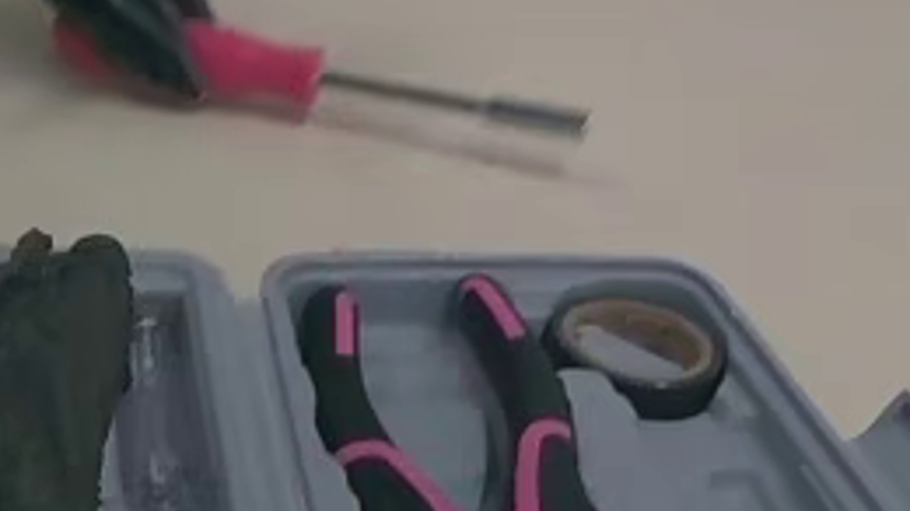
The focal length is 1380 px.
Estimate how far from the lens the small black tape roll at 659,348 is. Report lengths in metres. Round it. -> approximately 0.33 m
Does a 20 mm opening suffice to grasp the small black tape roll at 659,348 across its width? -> nope
